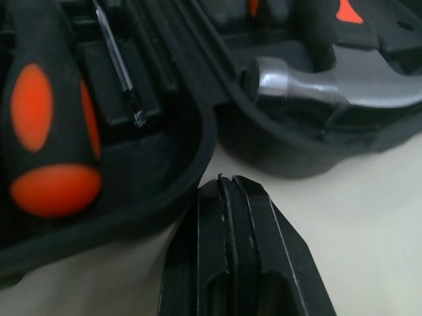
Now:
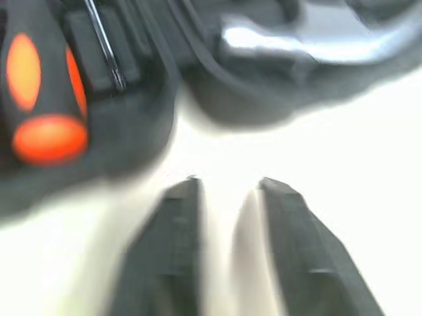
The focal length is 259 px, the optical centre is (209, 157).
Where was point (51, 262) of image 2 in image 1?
out of view
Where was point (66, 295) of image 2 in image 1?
out of view
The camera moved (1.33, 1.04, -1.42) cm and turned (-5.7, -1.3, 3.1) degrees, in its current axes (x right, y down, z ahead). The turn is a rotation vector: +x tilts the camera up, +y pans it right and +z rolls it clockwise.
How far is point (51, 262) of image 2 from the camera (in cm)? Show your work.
Match in image 1: out of view, so can't triangulate
Estimated depth: about 9.5 cm
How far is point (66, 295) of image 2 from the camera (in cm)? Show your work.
Match in image 1: out of view, so can't triangulate
Estimated depth: about 9.1 cm
